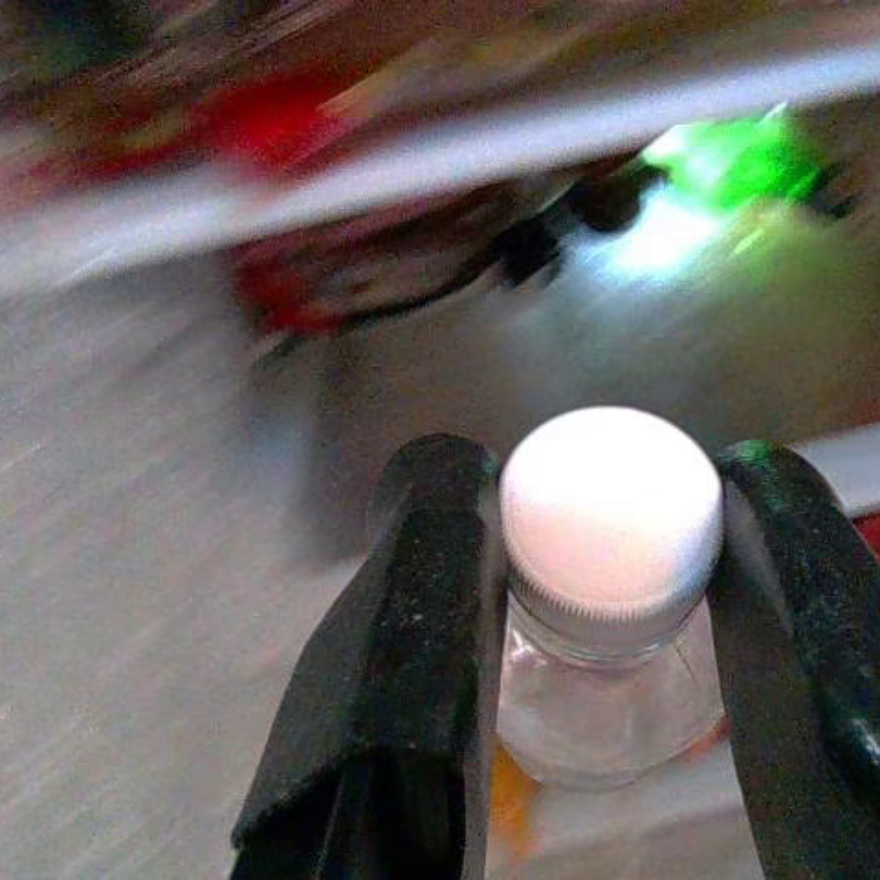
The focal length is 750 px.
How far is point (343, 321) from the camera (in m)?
0.368
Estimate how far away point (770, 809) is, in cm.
7.2
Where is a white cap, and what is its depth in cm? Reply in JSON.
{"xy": [611, 508], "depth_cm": 8.8}
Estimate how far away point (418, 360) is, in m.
0.361
